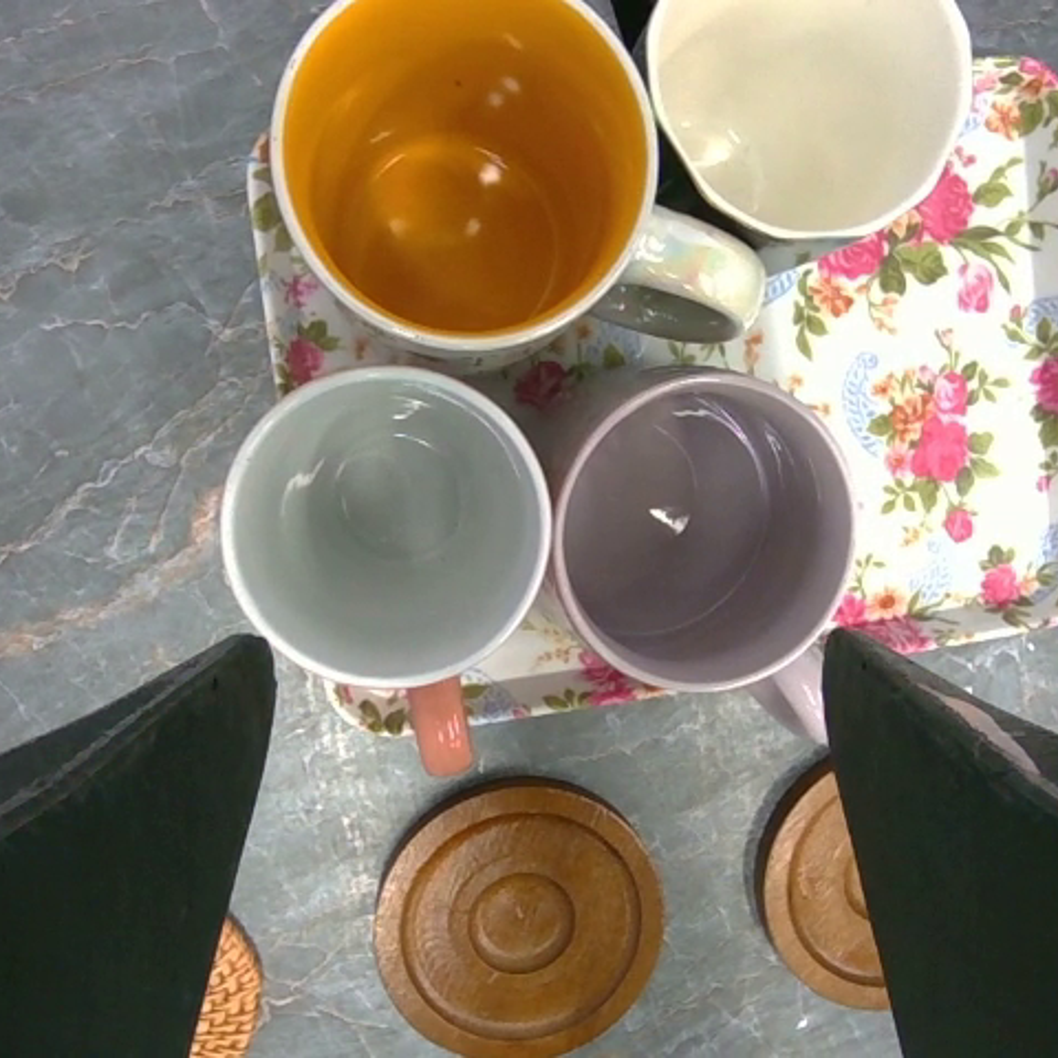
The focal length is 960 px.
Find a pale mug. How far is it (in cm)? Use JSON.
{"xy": [386, 512], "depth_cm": 33.1}
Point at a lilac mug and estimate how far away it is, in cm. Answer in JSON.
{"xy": [699, 479], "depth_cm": 34.3}
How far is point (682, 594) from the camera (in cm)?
32.9
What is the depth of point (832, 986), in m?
0.376
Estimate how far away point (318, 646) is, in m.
0.242
